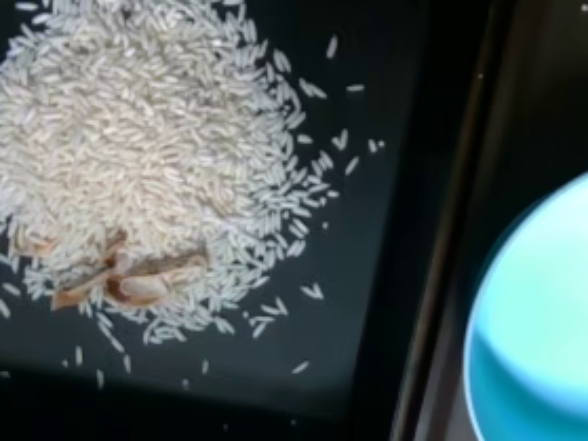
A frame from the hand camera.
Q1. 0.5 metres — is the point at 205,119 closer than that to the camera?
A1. yes

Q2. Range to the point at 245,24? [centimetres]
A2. I'd say 22.6 centimetres.

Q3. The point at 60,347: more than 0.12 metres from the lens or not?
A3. yes

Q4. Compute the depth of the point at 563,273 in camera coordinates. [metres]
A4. The camera is 0.231 metres from the point at 563,273.

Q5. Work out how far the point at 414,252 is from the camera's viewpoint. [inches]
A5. Roughly 8.8 inches.

